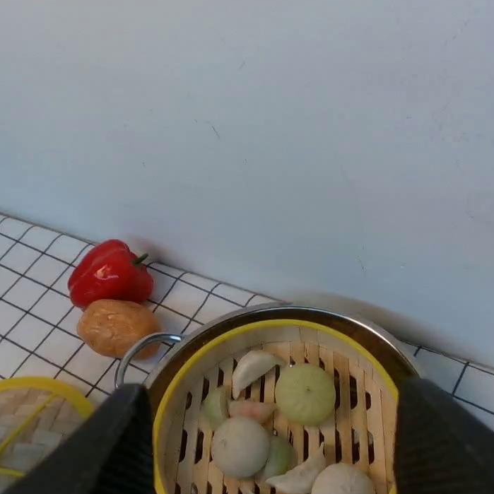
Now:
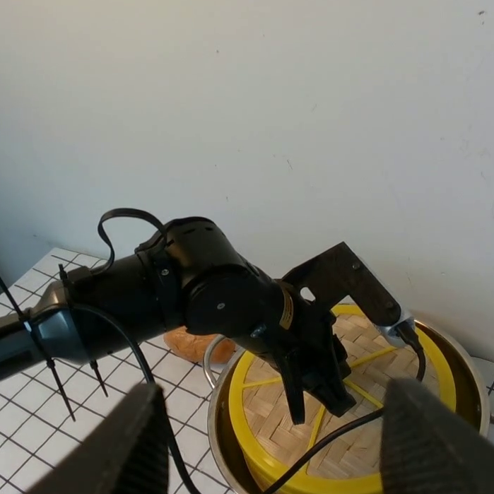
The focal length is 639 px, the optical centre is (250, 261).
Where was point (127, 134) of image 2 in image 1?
[13, 82]
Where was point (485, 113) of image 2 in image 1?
[466, 92]
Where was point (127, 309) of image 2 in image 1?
moved
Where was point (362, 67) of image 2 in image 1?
[305, 22]
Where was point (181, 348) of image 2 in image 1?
[97, 344]
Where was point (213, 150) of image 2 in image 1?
[121, 109]
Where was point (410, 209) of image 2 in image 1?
[366, 196]
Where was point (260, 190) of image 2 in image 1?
[183, 160]
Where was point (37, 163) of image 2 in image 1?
out of view
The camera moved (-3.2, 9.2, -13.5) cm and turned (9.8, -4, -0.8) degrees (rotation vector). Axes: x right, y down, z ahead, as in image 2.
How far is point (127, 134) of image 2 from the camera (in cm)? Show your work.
Match in image 1: (13, 82)
Lens distortion: small
With the camera's turn undone = (13, 82) rotated by (-9.8, 4, 0.8) degrees = (71, 195)
Shift in y = 195 - 134 = 61 px
Pixels from centre = 195 - 261 = -66 px
Depth = (focal length × move down - pixels from centre × move ahead) / shift = (639 × 9.2 - (-66) × (-13.5)) / 61 = (5878.8 - 891) / 61 = 4987.8 / 61 = 81.8 cm
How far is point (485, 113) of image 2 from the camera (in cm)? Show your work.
Match in image 1: (466, 92)
Lens distortion: small
With the camera's turn undone = (466, 92) rotated by (-9.8, 4, 0.8) degrees = (511, 205)
Shift in y = 205 - 113 = 92 px
Pixels from centre = 205 - 261 = -56 px
Depth = (focal length × move down - pixels from centre × move ahead) / shift = (639 × 9.2 - (-56) × (-13.5)) / 92 = (5878.8 - 756) / 92 = 5122.8 / 92 = 55.7 cm
